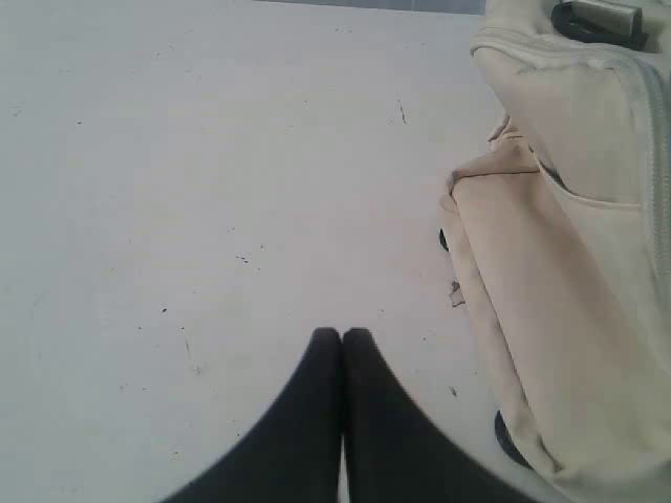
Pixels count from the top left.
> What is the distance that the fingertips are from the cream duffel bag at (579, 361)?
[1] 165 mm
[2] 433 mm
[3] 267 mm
[1] 165 mm
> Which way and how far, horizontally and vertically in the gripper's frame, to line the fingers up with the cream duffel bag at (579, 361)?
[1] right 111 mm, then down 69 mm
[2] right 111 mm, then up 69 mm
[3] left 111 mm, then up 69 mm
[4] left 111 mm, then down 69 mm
[1] right 111 mm, then down 69 mm
